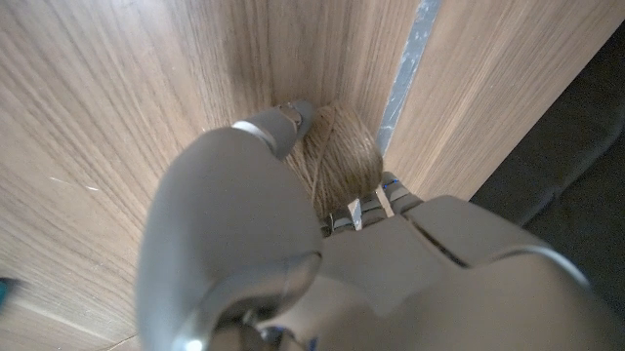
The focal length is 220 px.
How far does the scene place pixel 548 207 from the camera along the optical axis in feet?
1.013

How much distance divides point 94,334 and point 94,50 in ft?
1.141

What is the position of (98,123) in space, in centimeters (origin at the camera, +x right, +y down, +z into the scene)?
(-12.5, -3.2, 12.9)

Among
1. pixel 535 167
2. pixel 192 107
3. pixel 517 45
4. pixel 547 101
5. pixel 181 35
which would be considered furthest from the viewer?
pixel 535 167

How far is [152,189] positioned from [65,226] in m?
0.069

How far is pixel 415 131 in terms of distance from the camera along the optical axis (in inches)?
9.27

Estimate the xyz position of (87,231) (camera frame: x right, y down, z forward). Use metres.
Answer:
(-0.179, 0.038, 0.177)

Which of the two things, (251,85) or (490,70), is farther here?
(490,70)

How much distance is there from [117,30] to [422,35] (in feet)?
0.630

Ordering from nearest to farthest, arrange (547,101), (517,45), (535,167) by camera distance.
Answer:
1. (517,45)
2. (547,101)
3. (535,167)

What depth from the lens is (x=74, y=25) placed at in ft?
0.331

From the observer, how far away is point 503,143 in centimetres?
32.0

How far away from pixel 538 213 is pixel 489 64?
0.249 meters

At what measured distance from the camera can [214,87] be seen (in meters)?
0.139

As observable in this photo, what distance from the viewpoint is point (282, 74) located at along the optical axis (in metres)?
0.148

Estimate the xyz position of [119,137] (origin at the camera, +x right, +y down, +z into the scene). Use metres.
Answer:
(-0.120, -0.025, 0.139)

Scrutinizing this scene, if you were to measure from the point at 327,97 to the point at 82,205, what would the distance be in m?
0.198

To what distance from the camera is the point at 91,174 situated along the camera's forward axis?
0.148 m

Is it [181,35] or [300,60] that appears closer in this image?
[181,35]

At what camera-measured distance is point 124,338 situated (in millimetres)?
319

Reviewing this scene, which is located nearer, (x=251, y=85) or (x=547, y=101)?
(x=251, y=85)

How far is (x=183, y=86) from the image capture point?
132 mm

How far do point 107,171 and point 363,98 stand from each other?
7.76 inches
